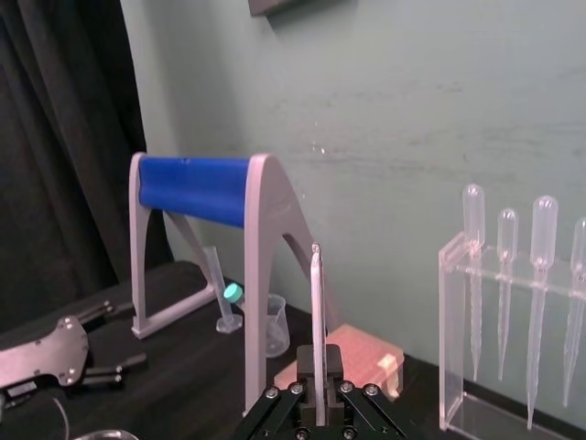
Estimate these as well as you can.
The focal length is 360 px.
Input: What's the depth of the spot at column 103, row 90 in this frame?
Output: 840 millimeters
Input: Let me know how far beyond the spot at column 135, row 98 the spot at column 189, row 217 sits along the viewing direction.
Output: 272 millimeters
Input: Need depth of the spot at column 442, row 112 from the camera.
Output: 578 millimeters
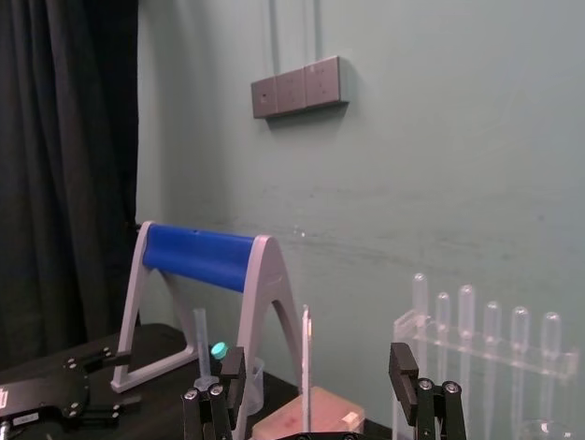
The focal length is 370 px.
Input: What's the depth of the spot at column 426, row 13 in this frame?
Output: 649 millimeters
Input: Let me know how far beyond the spot at column 477, row 293 the spot at column 314, row 154 sits along the viewing direction.
Output: 211 millimeters
Input: Need depth of the spot at column 505, row 17 from the camera.
Output: 571 millimeters
